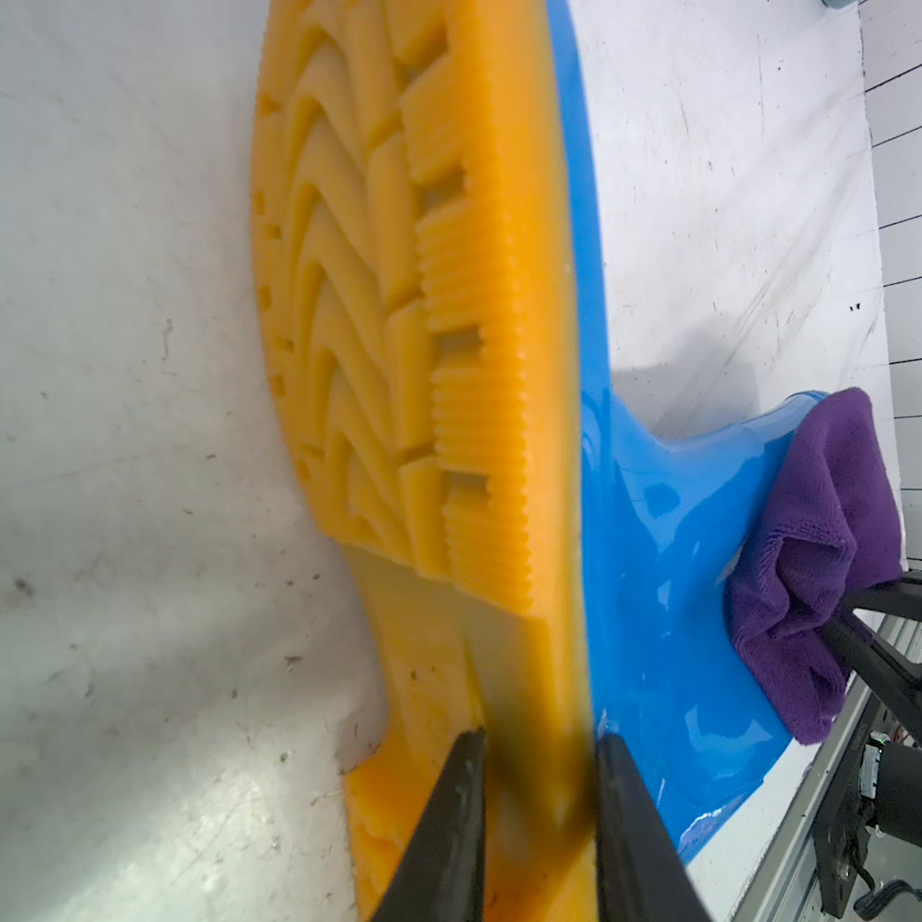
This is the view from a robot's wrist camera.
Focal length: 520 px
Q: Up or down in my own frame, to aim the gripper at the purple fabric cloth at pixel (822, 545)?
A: down
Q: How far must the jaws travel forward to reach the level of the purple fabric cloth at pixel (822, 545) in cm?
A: 10.4 cm
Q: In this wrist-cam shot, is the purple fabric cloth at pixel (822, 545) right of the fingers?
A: yes
